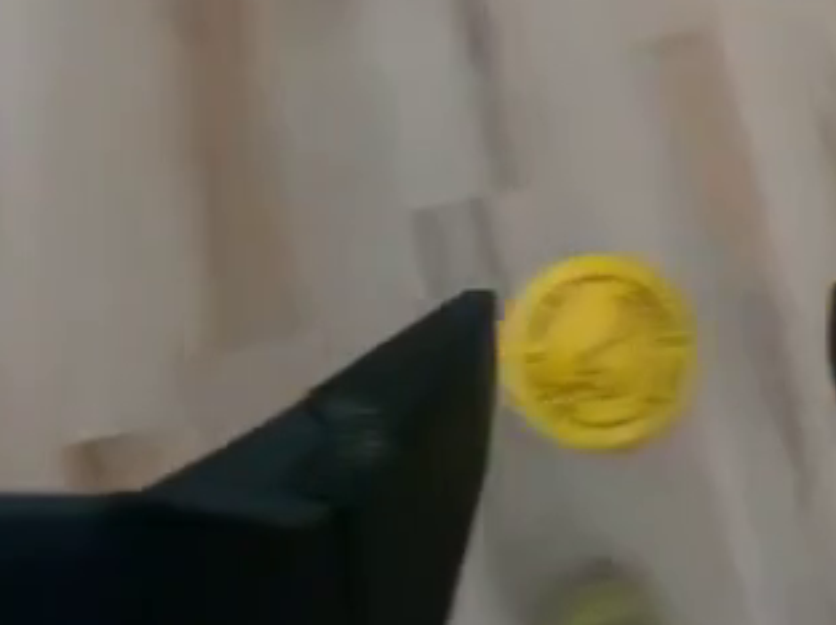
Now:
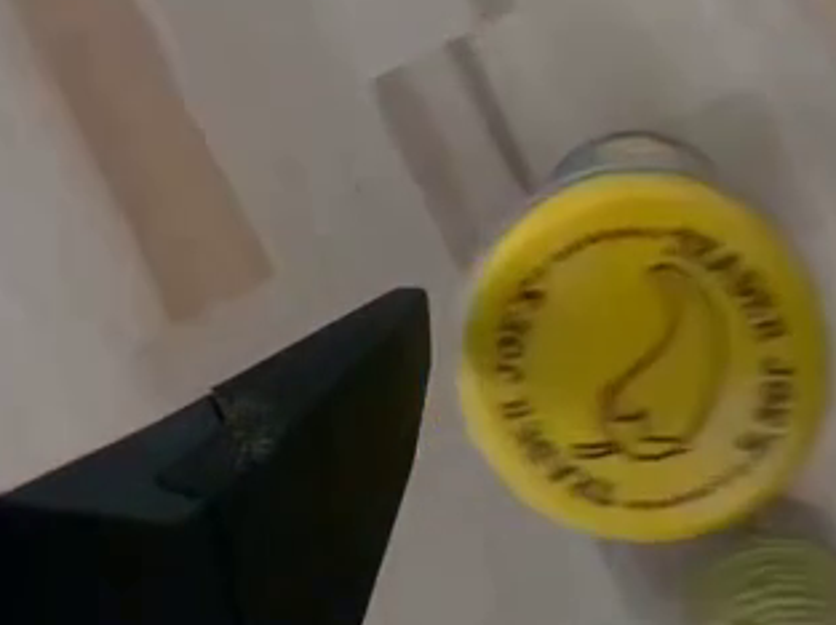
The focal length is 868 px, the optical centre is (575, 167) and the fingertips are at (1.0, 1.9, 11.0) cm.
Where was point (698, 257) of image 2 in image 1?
[642, 297]
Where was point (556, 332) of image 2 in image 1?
[564, 320]
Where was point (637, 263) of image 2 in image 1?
[610, 293]
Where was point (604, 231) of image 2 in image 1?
[598, 275]
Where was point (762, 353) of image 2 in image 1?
[667, 353]
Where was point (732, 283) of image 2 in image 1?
[656, 314]
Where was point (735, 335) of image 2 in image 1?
[653, 342]
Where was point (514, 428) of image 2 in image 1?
[529, 368]
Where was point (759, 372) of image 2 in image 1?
[665, 363]
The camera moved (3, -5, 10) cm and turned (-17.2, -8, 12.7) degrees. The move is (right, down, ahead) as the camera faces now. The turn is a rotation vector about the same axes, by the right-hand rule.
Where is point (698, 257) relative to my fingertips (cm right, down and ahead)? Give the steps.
Same point in image 1: (642, 297)
Lens distortion: small
With the camera's turn undone = (642, 297) rotated by (17.2, 8, -12.7) degrees = (765, 4)
Disparity in y = 4 - 257 = -253 px
Pixels from centre = 4 - 167 = -163 px
Depth = (focal length · move down - pixels from centre · move ahead) / disparity = (868 · (-5) - (-163) · 10) / (-253) = (-4340 - (-1630)) / (-253) = -2710 / (-253) = 10.7 cm
Right of the camera = (x - centre x) · depth / focal length = (698 - 575) · 10.7 / 868 = 1.5 cm
Down from the camera = (y - centre y) · depth / focal length = (257 - 167) · 10.7 / 868 = 1.1 cm
From the fingertips = (right, down, depth) - fingertips = (1.5, 1.1, 10.7) - (1.0, 1.9, 11.0) = (0.5, -0.8, -0.3) cm
Is that point where the fingertips would close? yes
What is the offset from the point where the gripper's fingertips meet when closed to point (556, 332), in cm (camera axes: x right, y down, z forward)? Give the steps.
Same point in image 1: (564, 320)
Lens distortion: small
With the camera's turn undone = (564, 320) rotated by (17.2, 8, -12.7) degrees = (690, 44)
Disparity in y = 44 - 332 = -288 px
Pixels from centre = 44 - 167 = -123 px
Depth = (focal length · move down - pixels from centre · move ahead) / disparity = (868 · (-5) - (-123) · 10) / (-288) = (-4340 - (-1230)) / (-288) = -3110 / (-288) = 10.8 cm
Right of the camera = (x - centre x) · depth / focal length = (556 - 575) · 10.8 / 868 = -0.2 cm
Down from the camera = (y - centre y) · depth / focal length = (332 - 167) · 10.8 / 868 = 2.1 cm
From the fingertips = (right, down, depth) - fingertips = (-0.2, 2.1, 10.8) - (1.0, 1.9, 11.0) = (-1.2, 0.2, -0.2) cm
Is that point where the fingertips would close? yes
